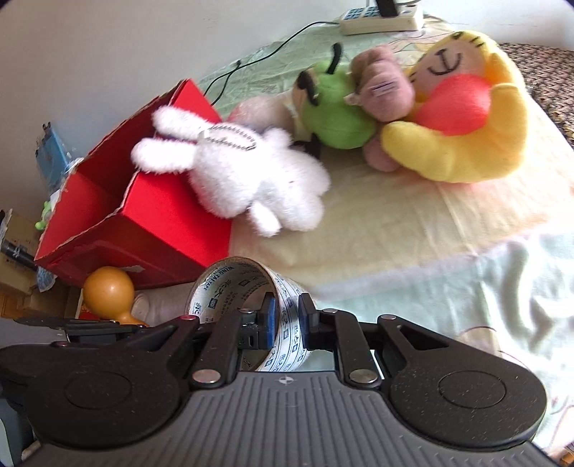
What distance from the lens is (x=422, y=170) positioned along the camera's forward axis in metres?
0.185

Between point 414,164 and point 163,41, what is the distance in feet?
2.464

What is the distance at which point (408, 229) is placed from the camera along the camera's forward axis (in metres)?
0.212

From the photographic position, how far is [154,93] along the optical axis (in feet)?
2.282

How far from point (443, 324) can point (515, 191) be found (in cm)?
14.1

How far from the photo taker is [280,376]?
0.057 metres

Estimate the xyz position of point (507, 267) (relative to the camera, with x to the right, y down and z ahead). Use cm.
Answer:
(17.3, 2.6, 15.7)

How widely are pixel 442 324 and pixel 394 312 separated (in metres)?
0.040

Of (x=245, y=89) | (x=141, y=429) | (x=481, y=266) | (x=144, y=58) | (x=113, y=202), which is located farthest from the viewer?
(x=144, y=58)

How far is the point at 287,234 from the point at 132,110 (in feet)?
2.775

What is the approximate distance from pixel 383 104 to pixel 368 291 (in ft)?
0.476

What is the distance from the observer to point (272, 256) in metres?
0.258

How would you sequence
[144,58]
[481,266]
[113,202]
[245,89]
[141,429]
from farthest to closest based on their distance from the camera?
1. [144,58]
2. [245,89]
3. [113,202]
4. [481,266]
5. [141,429]

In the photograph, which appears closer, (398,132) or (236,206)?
(398,132)

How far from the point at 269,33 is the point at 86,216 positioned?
1.921ft

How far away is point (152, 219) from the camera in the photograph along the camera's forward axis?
189mm

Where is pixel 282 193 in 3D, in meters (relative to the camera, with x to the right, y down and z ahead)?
(-0.004, -0.032, 0.208)

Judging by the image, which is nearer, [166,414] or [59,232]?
[166,414]

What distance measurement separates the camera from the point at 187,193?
0.229 m

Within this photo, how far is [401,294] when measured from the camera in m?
0.189

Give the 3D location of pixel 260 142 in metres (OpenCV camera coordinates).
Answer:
(-0.021, -0.071, 0.199)

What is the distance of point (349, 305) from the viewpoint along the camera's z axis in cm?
20.4

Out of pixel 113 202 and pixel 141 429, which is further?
pixel 113 202
